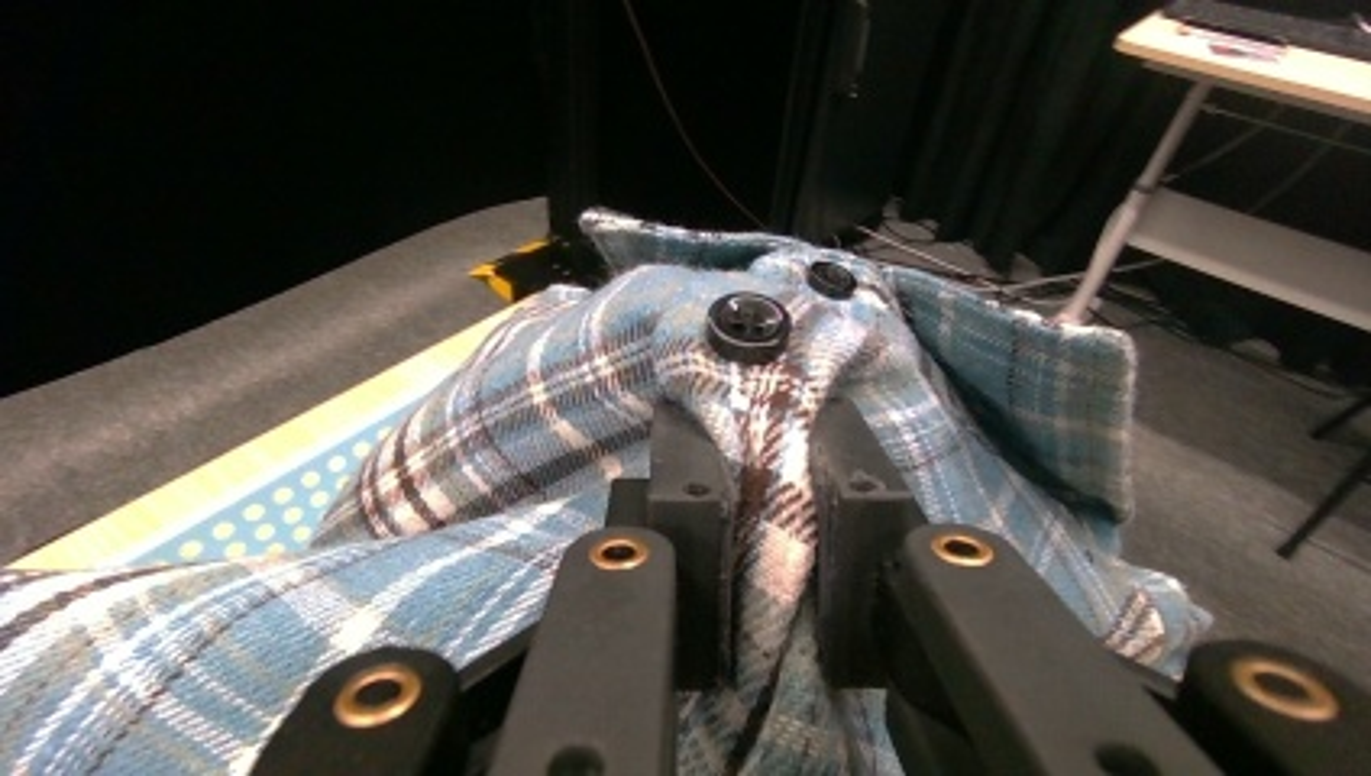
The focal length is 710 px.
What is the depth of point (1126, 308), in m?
1.911
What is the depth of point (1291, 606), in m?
1.223
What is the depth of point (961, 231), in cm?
209.1
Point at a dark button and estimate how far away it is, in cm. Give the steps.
Pixel: (748, 318)
Endpoints: (710, 319), (788, 338)
Apparent size = sqrt((788 - 710)^2 + (338 - 319)^2) = 80 px
Actual size: about 1.2 cm
Distance from the camera = focal length * actual size / apparent size = 710 * 1.2 / 80 = 10.7 cm
